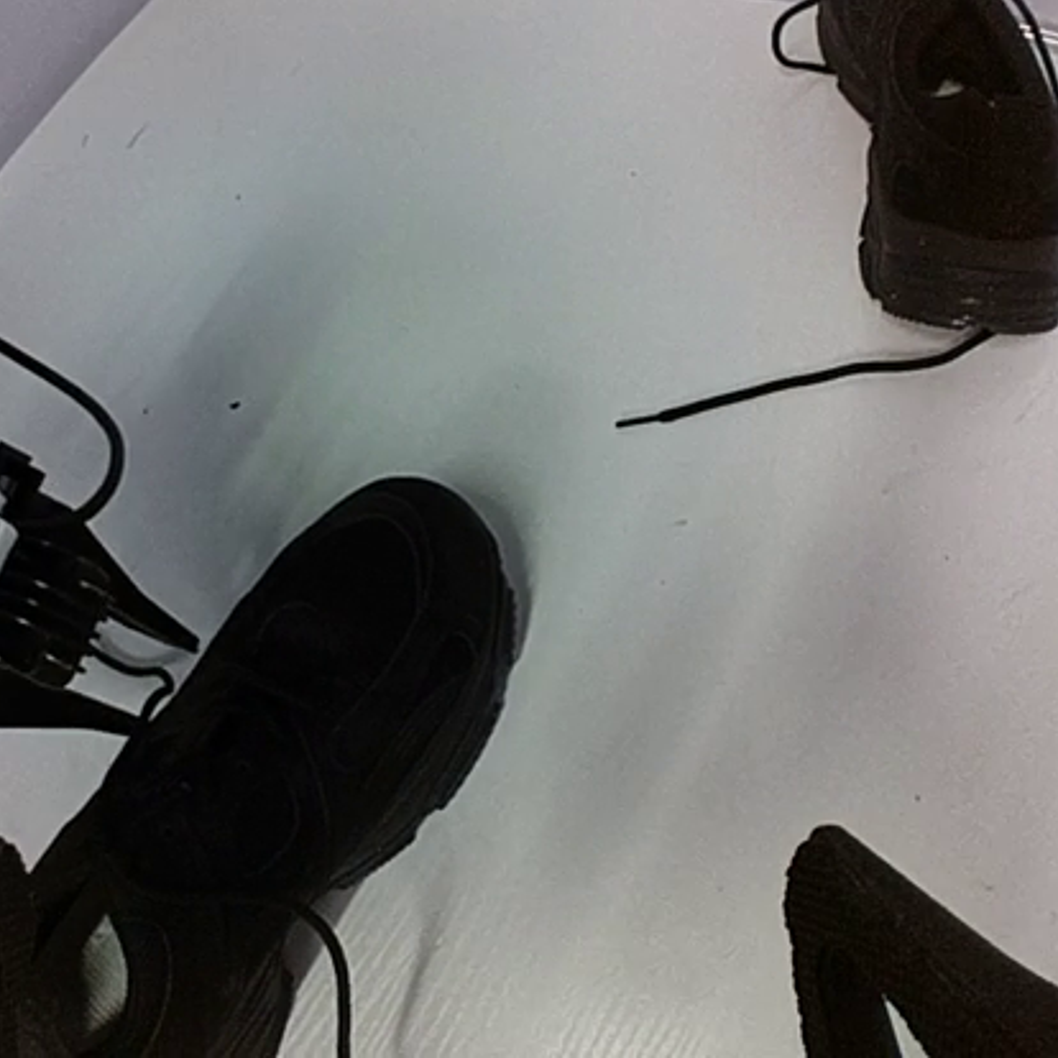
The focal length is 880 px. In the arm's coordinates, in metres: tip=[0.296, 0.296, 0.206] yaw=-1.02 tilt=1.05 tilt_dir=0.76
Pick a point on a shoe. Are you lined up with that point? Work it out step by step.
Shoe: at (336, 714)
Spot straight below the gripper: (634, 904)
Gap right in the picture ≈ -0.077 m
Gap up in the picture ≈ 0.060 m
Picture right, in the arm's axes = (cos(yaw), sin(yaw)) = (cos(-1.02), sin(-1.02)) = (0.523, -0.852)
Picture up, in the arm's axes = (-sin(yaw), cos(yaw)) = (0.852, 0.523)
Move = gap right · picture right + gap up · picture up = -0.077 · (0.523, -0.852) + 0.060 · (0.852, 0.523) = (0.011, 0.097) m
New position = tip + move = (0.296, 0.296) + (0.011, 0.097) = (0.307, 0.393) m
Distance to move = √(0.011² + 0.097²) = 0.098 m
Lined up (within 0.02 m)? 0.098 ≥ 0.02, so no
